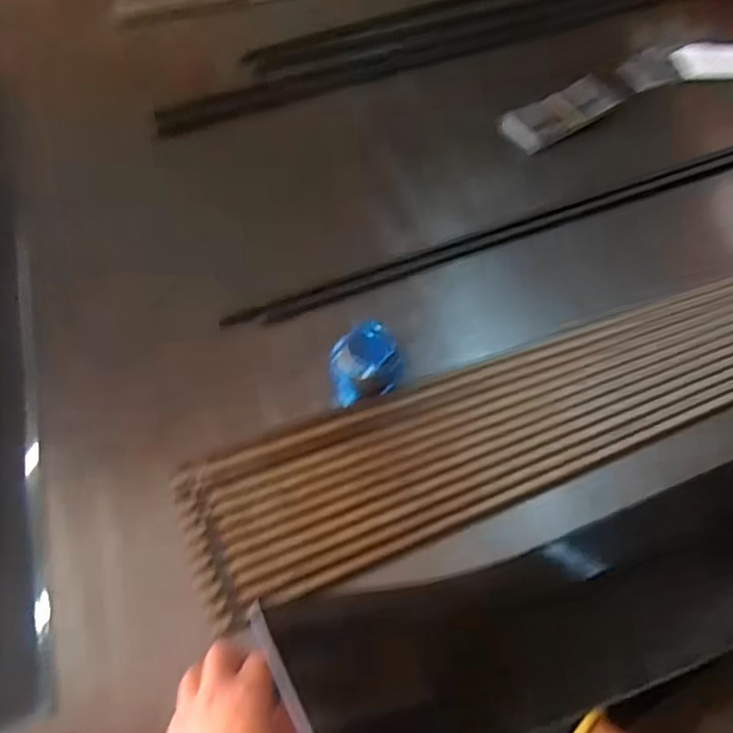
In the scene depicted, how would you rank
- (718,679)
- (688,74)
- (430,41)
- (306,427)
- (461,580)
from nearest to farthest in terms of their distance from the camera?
(461,580) < (306,427) < (688,74) < (430,41) < (718,679)

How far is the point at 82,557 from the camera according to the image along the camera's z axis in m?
0.553

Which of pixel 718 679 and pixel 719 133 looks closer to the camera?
pixel 719 133

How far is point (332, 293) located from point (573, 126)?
0.443 metres

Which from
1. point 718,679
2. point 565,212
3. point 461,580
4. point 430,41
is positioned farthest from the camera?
point 718,679

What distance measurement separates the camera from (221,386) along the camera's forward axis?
649 mm

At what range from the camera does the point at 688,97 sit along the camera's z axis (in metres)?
0.971

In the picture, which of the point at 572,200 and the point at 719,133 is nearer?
the point at 572,200

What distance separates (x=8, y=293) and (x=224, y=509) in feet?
1.284

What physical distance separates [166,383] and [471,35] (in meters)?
0.833

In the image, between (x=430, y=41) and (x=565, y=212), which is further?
(x=430, y=41)

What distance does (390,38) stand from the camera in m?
1.052

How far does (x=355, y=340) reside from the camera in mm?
621

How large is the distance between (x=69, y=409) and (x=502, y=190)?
1.918 feet

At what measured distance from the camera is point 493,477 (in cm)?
59.2

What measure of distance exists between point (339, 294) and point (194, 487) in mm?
276

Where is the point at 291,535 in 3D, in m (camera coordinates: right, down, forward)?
(-0.066, 0.150, 0.549)

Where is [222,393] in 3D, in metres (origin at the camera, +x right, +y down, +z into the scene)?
(-0.150, 0.028, 0.645)

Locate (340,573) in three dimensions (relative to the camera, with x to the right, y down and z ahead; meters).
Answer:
(-0.022, 0.179, 0.538)

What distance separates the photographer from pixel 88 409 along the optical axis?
0.609m

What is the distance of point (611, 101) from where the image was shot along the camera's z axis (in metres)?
0.889

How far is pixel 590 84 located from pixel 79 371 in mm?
785

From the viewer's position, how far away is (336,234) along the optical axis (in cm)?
77.5
